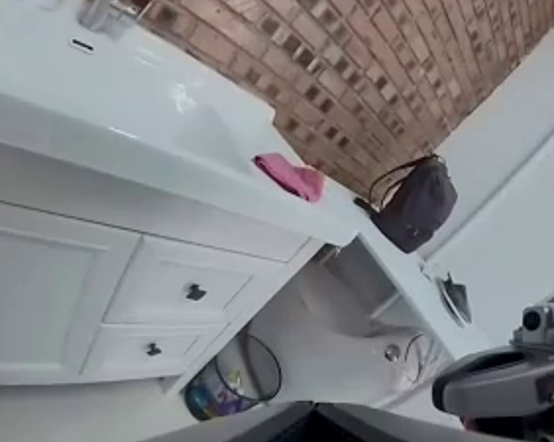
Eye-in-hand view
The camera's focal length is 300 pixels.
Can you tell how far pixel column 327, row 164 is from the camera? Reply in plain English.
Answer:
The camera is 116.8 cm from pixel column 327, row 164.
how much deeper in the frame is pixel column 541, row 254 than pixel column 71, row 215
Reply in plain English.
Answer:
Estimated 61.5 cm.
Can you measure pixel column 452, row 169 to pixel column 71, row 215? Reply in plain English.
Answer:
My estimate is 148.1 cm.
